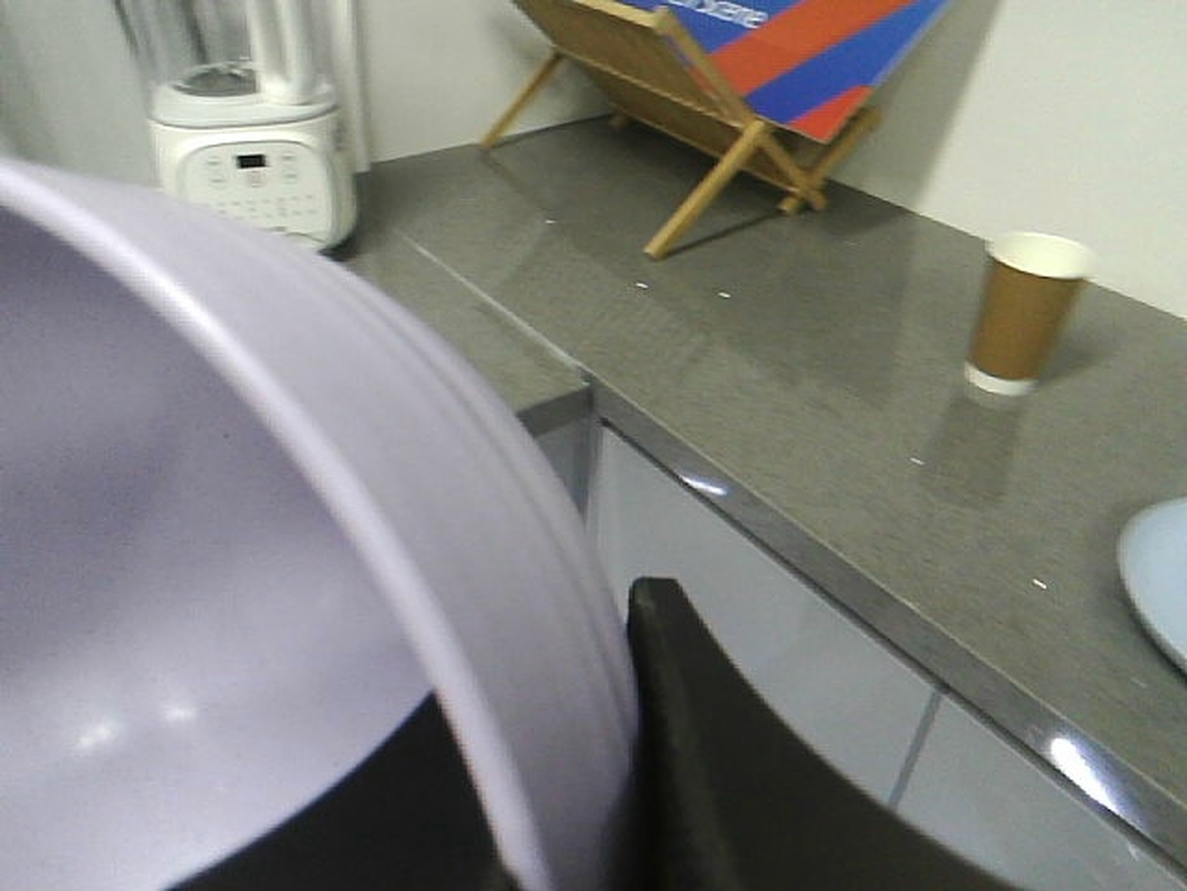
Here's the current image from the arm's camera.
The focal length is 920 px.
Q1. If the blender and the cup were swept rightward together in the camera's view, which of the cup or the blender would be at the back, liable to be bumped from behind?
A1. the blender

Q2. After a left-right flip of the image, is the cup to the left or right of the blender?
A2. left

Q3. With 12 o'clock as straight ahead, which is closer to the direction of the lavender bowl at (242,557) for a viewer in front of the camera looking back at it: 9 o'clock or 3 o'clock?
A3. 3 o'clock

